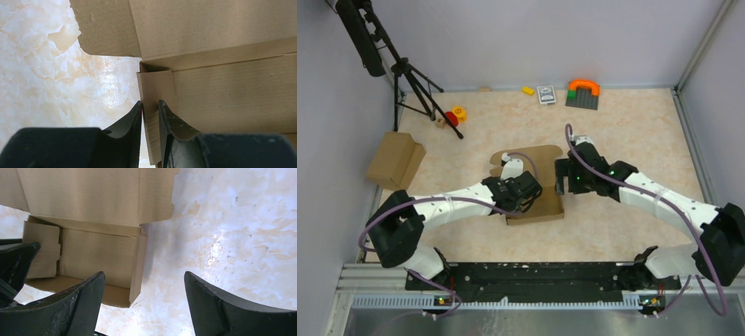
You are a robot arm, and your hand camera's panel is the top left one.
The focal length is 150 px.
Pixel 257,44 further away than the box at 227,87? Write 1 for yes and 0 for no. 0
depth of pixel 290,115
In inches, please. Roughly 6.7 inches.
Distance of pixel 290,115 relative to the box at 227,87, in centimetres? Roughly 7.7 centimetres in a straight line.
